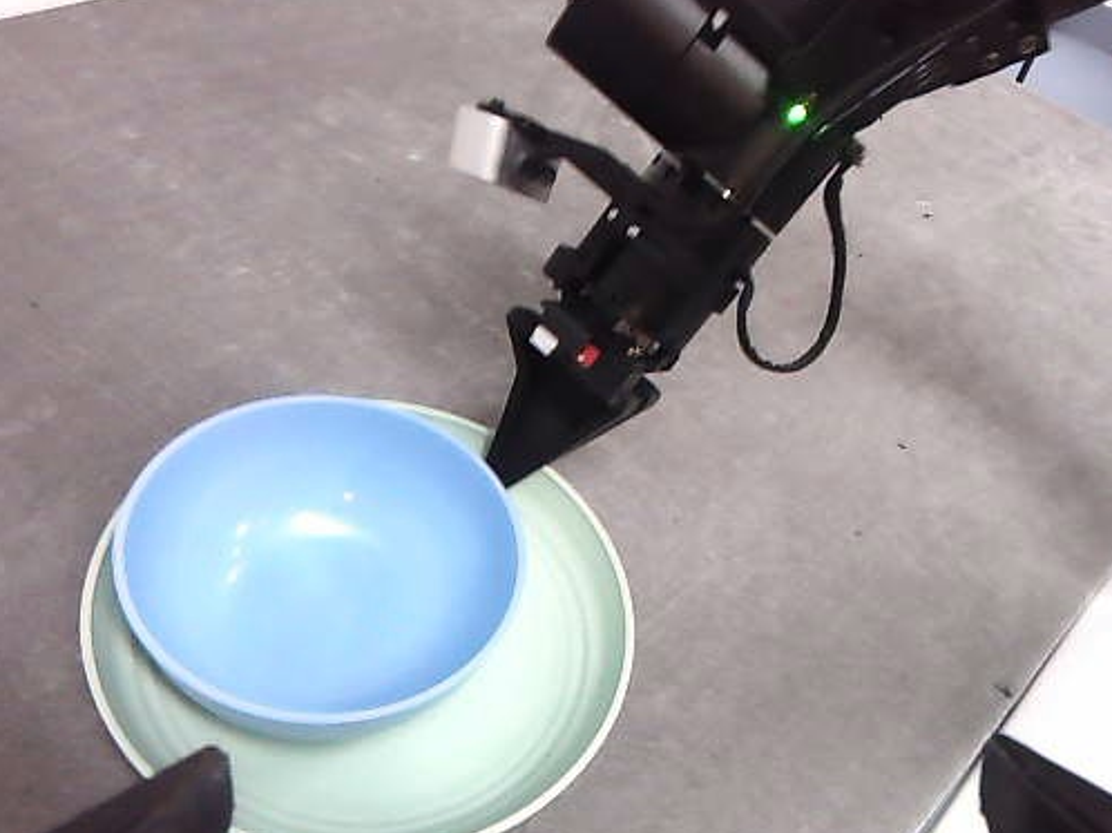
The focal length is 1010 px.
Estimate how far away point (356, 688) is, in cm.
40.7
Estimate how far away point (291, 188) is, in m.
0.635
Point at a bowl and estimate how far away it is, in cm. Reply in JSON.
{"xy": [315, 557], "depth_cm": 43.3}
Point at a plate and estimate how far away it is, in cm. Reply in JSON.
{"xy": [548, 682], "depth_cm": 42.9}
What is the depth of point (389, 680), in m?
0.412
